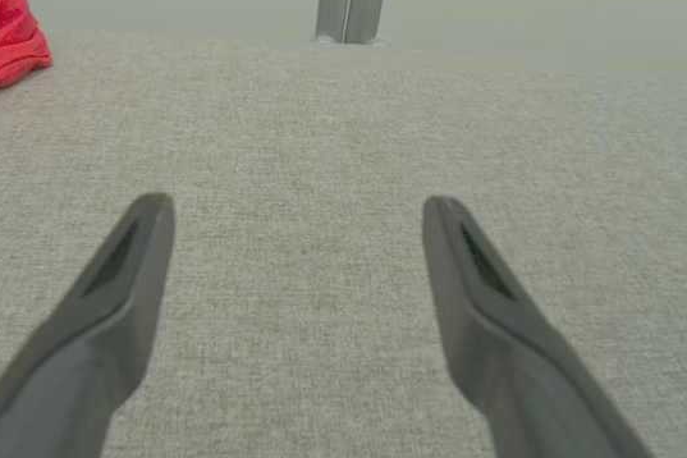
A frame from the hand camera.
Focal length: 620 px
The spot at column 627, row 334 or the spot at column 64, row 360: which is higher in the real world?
the spot at column 64, row 360
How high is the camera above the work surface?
16.9 cm
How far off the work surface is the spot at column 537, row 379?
10.9 cm
